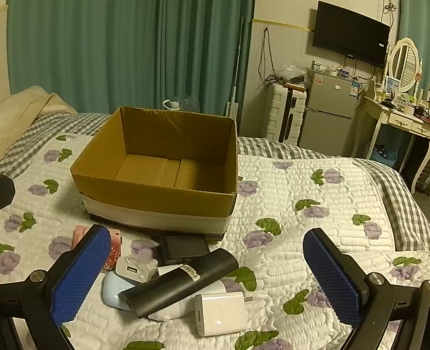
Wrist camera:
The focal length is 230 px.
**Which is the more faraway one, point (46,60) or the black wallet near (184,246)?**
point (46,60)

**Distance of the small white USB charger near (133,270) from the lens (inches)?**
9.3 inches

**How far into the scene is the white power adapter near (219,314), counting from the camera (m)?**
0.216 metres

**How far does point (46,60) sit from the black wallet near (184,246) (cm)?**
124.0 centimetres

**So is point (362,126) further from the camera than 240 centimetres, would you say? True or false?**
false

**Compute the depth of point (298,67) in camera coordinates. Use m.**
1.581 metres

